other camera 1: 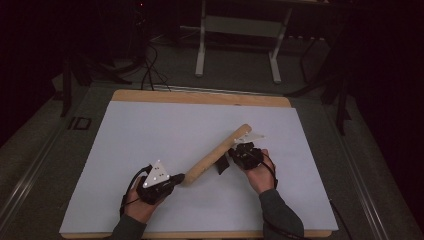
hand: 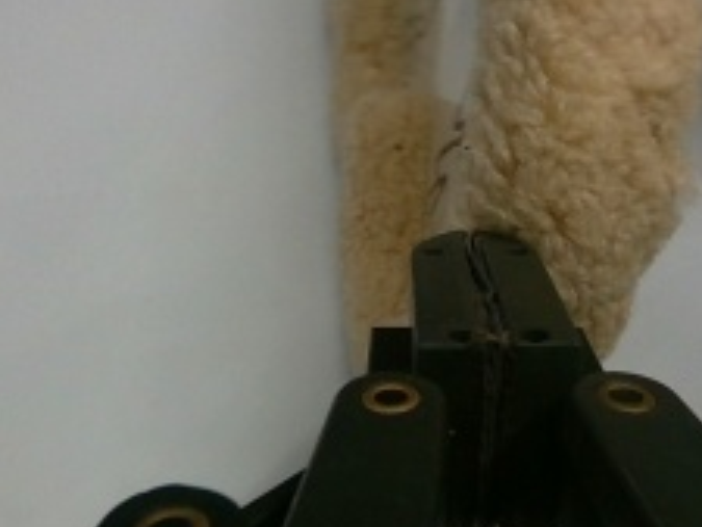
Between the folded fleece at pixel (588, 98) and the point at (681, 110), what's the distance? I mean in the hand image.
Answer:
18 millimeters
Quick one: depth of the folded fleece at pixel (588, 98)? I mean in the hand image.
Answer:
114 millimeters
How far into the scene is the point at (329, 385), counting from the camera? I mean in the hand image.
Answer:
187 millimeters
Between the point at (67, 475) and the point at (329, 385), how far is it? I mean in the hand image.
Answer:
69 millimeters
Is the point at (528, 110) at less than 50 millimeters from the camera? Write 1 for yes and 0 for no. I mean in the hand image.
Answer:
0
